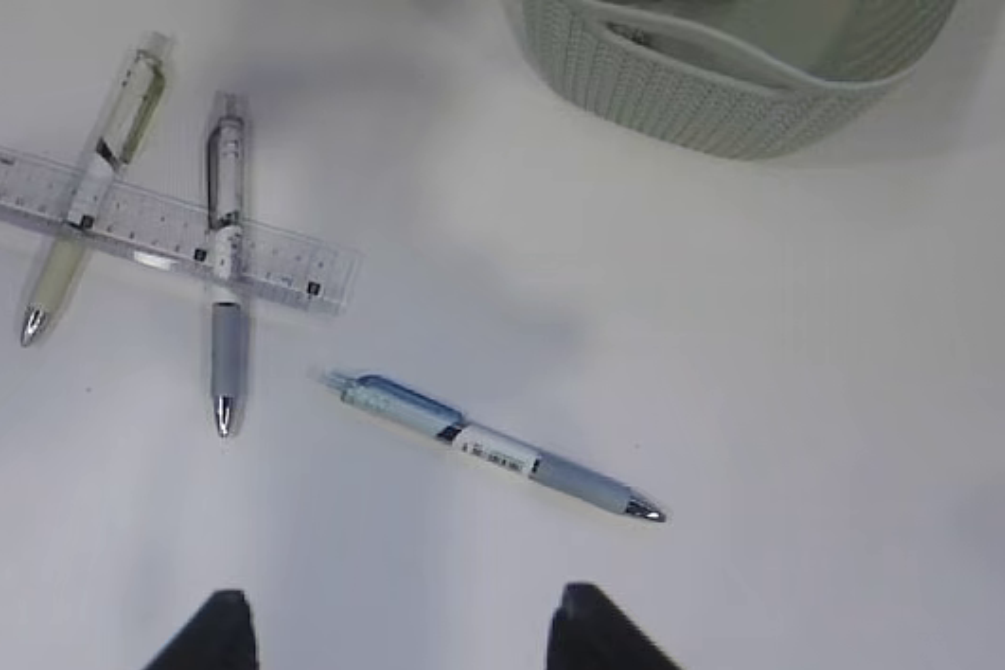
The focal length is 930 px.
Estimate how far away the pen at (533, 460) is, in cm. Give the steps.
Real span ≈ 14.9 cm
Endpoints: (324, 373), (664, 515)
Span in the image = √((664 − 324)² + (515 − 373)²) = 368 px
Depth = focal length × real span ÷ span in the image = 930 × 14.9 ÷ 368 = 37.7 cm
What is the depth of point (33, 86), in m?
0.414
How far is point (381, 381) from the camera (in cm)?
38.2
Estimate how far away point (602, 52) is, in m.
0.339
